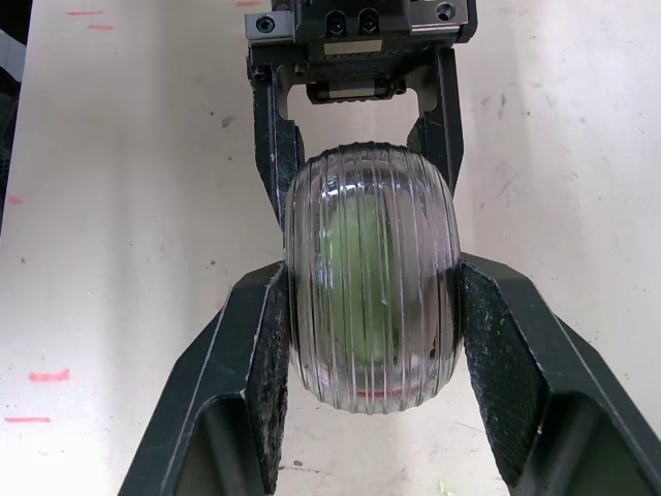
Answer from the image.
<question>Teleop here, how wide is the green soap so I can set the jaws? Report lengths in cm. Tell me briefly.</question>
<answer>Probably around 1.4 cm.</answer>
